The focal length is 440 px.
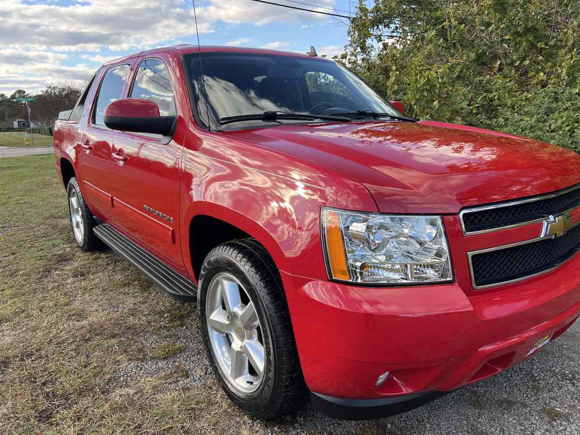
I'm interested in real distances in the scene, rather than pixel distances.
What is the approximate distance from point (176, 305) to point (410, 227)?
2282 millimetres

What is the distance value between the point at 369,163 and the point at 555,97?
590 centimetres

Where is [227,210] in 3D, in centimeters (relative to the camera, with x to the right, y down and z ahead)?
(-28, -3, 199)

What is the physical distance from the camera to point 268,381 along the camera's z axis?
188 cm

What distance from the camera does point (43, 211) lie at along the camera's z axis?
668cm

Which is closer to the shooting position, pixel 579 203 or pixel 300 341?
pixel 300 341

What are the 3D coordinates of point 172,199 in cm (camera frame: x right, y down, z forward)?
(-66, -10, 247)

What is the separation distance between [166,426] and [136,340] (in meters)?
0.91

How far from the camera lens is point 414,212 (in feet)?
5.08

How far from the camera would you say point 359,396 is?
1606mm

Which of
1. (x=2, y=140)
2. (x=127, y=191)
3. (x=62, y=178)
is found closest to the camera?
(x=127, y=191)

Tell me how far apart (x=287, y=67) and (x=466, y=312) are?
2169mm

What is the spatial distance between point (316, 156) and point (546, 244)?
3.39ft

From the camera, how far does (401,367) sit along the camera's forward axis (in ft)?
5.00

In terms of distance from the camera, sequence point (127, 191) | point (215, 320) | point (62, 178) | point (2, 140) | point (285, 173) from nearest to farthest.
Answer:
1. point (285, 173)
2. point (215, 320)
3. point (127, 191)
4. point (62, 178)
5. point (2, 140)

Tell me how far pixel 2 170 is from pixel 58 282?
37.5ft

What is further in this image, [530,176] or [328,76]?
[328,76]

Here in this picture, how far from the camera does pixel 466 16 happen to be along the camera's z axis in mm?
8367

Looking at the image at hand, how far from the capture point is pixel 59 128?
477cm

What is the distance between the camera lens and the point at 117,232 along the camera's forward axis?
381 cm

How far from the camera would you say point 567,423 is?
6.74ft

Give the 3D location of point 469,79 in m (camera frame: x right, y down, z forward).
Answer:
(3.18, -2.45, 7.78)

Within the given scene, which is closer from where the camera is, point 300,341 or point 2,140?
point 300,341
